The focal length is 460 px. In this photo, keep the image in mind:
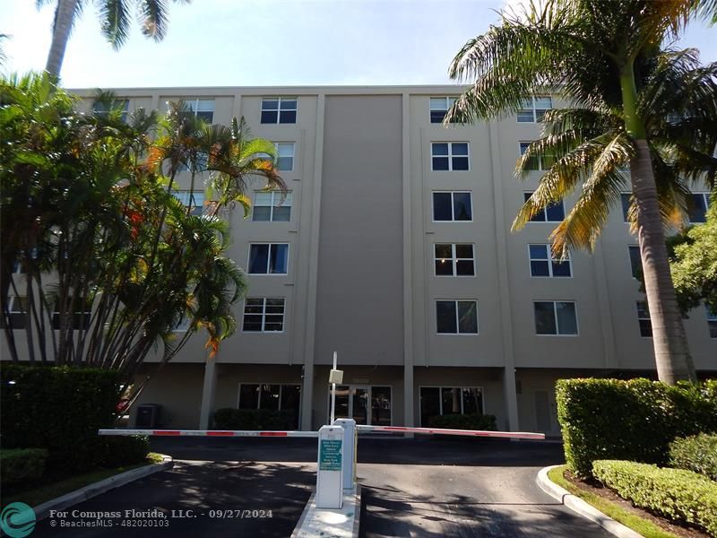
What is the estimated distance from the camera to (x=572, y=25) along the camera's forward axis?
10.4m

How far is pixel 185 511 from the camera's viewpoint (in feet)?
23.1

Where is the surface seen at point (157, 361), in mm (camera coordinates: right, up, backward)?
(-9236, -4258, -21219)

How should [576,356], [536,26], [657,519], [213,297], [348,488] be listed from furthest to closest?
[576,356] > [213,297] > [536,26] > [348,488] > [657,519]

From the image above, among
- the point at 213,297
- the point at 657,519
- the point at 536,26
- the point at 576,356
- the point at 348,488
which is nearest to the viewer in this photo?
the point at 657,519

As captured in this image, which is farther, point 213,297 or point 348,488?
point 213,297

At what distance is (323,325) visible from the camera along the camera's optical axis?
20734 millimetres

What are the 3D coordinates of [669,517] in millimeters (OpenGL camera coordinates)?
(4215, -3375, -6273)

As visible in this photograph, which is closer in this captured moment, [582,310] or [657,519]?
[657,519]

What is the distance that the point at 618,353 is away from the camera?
786 inches

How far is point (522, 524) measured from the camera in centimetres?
673

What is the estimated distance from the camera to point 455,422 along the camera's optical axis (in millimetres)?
19594

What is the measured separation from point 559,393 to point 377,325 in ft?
38.7

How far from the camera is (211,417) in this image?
2058cm

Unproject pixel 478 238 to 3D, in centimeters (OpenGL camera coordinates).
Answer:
(559, 140, -2159)

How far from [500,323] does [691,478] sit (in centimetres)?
1422

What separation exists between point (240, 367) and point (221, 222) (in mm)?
10663

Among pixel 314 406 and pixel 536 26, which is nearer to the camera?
pixel 536 26

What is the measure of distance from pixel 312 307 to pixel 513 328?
8.98m

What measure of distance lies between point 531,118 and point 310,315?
14.9 metres

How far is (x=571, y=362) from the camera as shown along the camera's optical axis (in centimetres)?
1998

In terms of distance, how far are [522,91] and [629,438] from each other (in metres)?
7.95

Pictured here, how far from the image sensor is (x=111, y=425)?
9.75m
